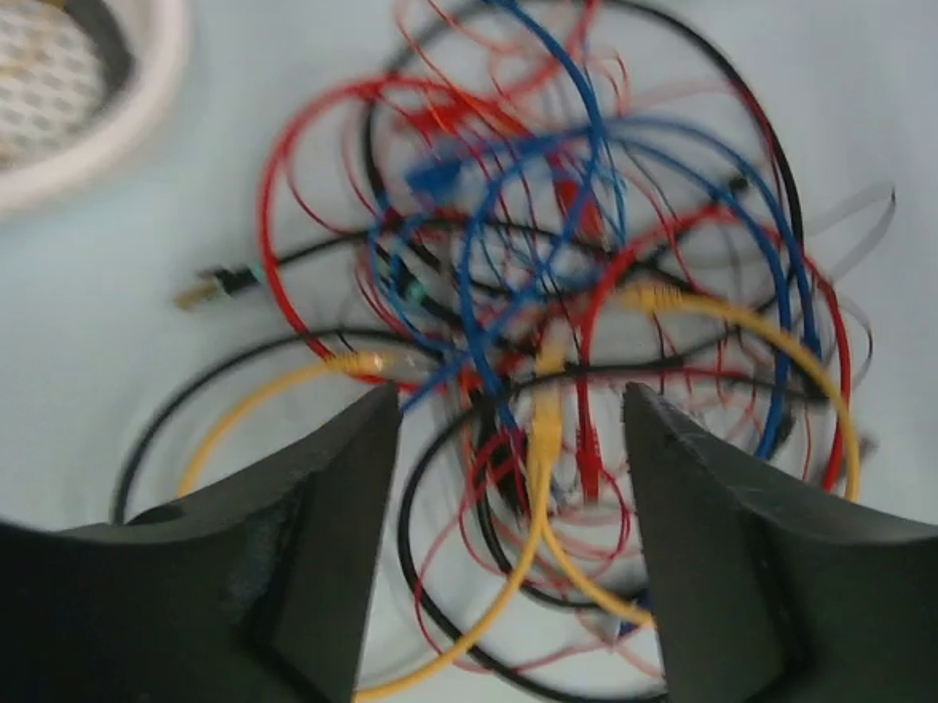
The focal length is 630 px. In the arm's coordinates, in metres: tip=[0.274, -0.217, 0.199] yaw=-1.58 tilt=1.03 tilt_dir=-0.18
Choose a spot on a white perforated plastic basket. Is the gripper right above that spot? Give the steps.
White perforated plastic basket: pixel (58, 157)
Going straight down, the gripper lands at: (424, 402)
Offset right in the image ≈ -0.138 m
Offset up in the image ≈ 0.086 m
Image right, in the arm's axes = (cos(yaw), sin(yaw)) = (cos(-1.58), sin(-1.58)) = (-0.009, -1.000)
Image up, in the arm's axes = (-sin(yaw), cos(yaw)) = (1.000, -0.009)
Move = offset right × image right + offset up × image up = -0.138 × (-0.009, -1.000) + 0.086 × (1.000, -0.009) = (0.087, 0.137) m
Goal = tip + move = (0.274, -0.217) + (0.087, 0.137) = (0.361, -0.080) m
Length of the move = √(0.087² + 0.137²) = 0.162 m
Lined up (within 0.02 m)? 0.162 ≥ 0.02, so no
